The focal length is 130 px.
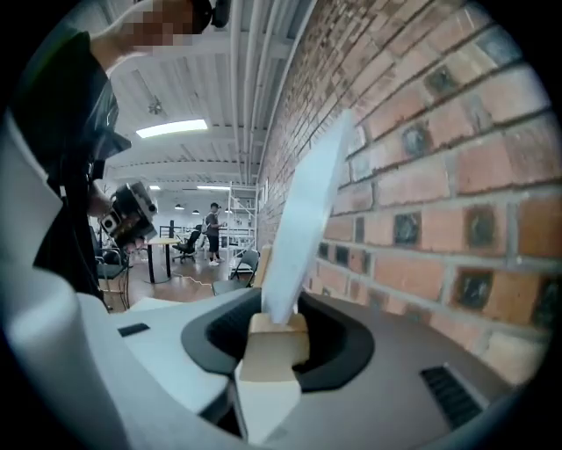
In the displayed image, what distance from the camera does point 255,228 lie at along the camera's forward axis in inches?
108.56

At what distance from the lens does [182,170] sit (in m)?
3.357

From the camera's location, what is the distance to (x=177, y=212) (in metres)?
4.510

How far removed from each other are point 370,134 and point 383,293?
27.7 centimetres

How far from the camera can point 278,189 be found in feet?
3.109

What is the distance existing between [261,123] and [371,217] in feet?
9.015

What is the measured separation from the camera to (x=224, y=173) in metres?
3.772

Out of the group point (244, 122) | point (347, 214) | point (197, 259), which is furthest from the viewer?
point (197, 259)

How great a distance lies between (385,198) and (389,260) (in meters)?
0.097

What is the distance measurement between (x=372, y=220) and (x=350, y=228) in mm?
59

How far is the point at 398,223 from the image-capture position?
15.5 centimetres

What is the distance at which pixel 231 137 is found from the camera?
7.399ft

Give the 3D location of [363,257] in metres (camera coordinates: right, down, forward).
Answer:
(0.154, 0.062, 0.217)

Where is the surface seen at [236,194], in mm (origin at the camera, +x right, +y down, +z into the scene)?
(-1058, -697, 3074)

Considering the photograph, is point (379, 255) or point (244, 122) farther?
point (244, 122)

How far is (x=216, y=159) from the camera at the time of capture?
11.601 feet

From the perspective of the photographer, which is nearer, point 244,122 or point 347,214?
point 347,214
